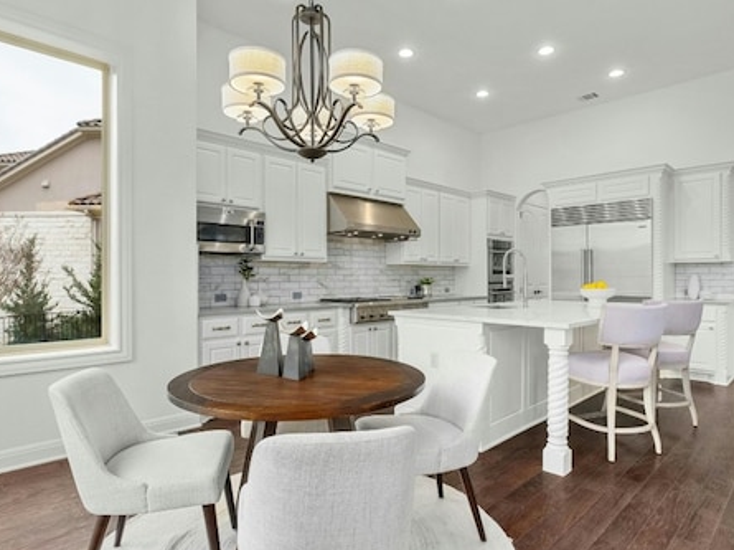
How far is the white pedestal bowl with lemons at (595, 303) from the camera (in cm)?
365.8
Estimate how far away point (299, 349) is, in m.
1.88
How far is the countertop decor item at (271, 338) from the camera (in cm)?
193.1
